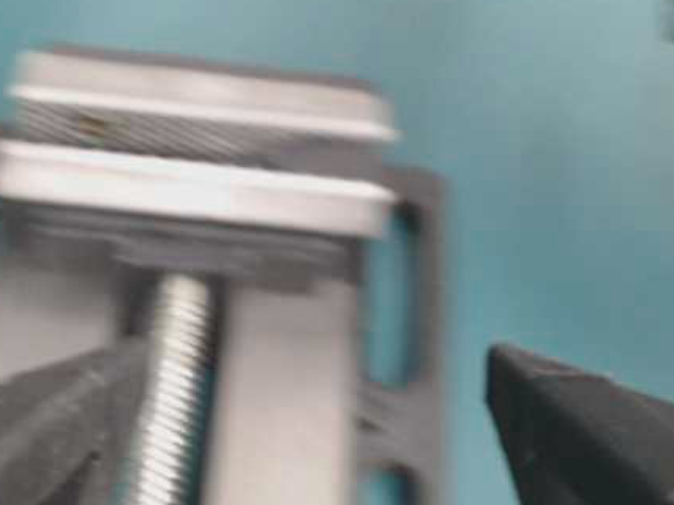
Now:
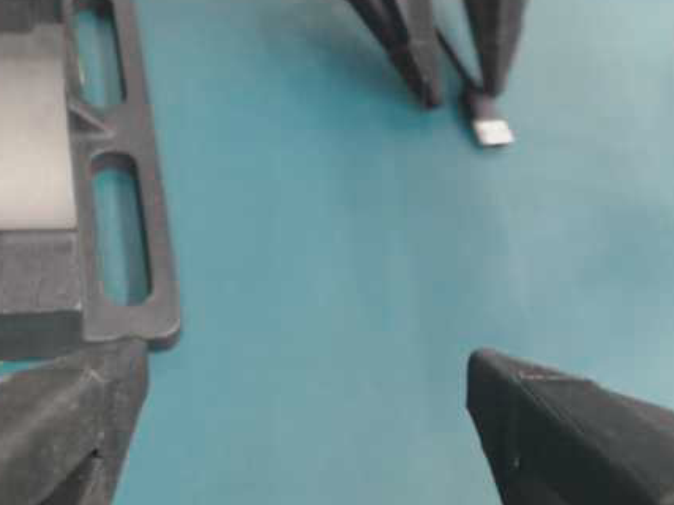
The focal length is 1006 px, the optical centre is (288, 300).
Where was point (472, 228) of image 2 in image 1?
out of view
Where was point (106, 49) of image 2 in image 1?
[399, 275]
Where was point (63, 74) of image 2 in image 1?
[348, 361]
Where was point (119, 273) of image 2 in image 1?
out of view
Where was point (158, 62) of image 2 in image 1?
[461, 300]
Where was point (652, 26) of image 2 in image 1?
out of view
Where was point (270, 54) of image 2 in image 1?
[604, 298]
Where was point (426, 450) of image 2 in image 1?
out of view
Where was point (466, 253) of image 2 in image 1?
out of view
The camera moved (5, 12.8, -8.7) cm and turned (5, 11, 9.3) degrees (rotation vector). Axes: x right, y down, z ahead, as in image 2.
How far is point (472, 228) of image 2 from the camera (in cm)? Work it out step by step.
Match in image 1: out of view, so can't triangulate
Estimated depth: about 41.1 cm
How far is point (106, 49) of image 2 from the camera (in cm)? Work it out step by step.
Match in image 1: (399, 275)
Lens distortion: small
Without the rotation = (399, 275) rotated by (-5, -11, -9.3) degrees = (208, 361)
Shift in y = 361 - 49 = 312 px
Pixels from centre = 361 - 300 = 61 px
Depth = (focal length * move down - pixels from centre * move ahead) / shift = (1006 * 12.8 - 61 * (-8.7)) / 312 = (12876.8 - (-530.7)) / 312 = 13407.5 / 312 = 43.0 cm
